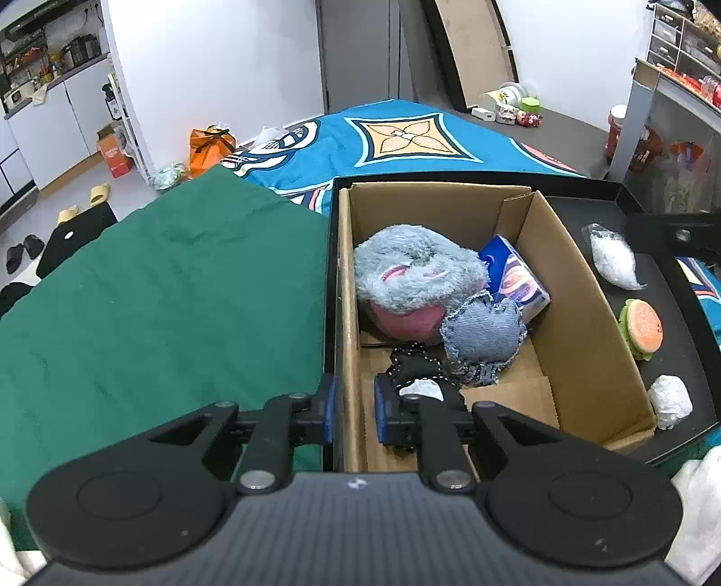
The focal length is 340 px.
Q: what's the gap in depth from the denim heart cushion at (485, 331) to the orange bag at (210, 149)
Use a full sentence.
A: The range offset of the orange bag at (210, 149) beyond the denim heart cushion at (485, 331) is 922 millimeters.
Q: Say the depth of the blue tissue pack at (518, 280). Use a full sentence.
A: From the lens, the blue tissue pack at (518, 280) is about 231 millimeters away.
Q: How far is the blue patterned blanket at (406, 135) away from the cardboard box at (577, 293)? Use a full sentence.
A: A straight line from the blue patterned blanket at (406, 135) to the cardboard box at (577, 293) would be 429 millimeters long.
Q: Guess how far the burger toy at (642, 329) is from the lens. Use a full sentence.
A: The range from the camera to the burger toy at (642, 329) is 225 millimeters.
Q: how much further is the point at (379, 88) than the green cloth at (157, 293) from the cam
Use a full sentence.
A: Measured from the camera, the point at (379, 88) sits behind the green cloth at (157, 293) by 937 millimeters.
